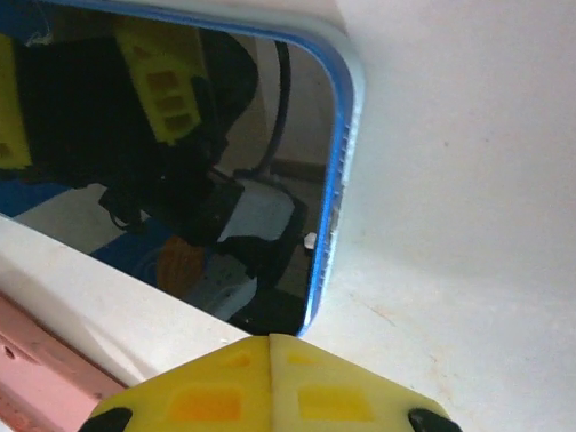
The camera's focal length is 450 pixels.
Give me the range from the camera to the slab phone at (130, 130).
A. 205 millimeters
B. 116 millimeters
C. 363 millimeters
B. 116 millimeters
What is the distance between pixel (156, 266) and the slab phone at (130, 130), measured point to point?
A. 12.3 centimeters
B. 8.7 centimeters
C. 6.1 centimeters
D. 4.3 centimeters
D. 4.3 centimeters
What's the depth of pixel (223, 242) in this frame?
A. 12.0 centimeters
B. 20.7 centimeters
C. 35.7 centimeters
A. 12.0 centimeters
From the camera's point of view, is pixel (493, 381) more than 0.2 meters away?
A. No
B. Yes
A. No
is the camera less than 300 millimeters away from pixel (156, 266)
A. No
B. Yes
B. Yes
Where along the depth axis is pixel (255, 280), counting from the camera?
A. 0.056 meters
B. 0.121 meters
B. 0.121 meters
